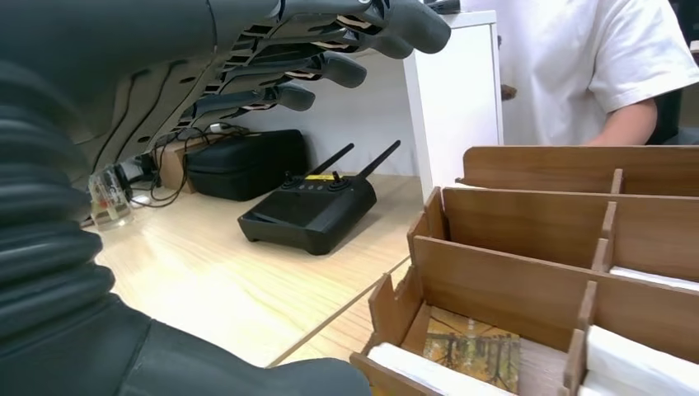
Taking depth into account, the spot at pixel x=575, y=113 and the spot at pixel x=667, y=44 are 16 cm apart.
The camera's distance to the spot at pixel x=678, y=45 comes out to 55 cm.
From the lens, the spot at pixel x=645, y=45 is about 56 cm away.
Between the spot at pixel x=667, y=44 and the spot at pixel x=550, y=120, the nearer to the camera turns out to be the spot at pixel x=667, y=44.
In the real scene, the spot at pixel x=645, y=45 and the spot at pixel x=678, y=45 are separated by 4 cm, point to point.
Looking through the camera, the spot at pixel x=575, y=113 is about 68 cm away.
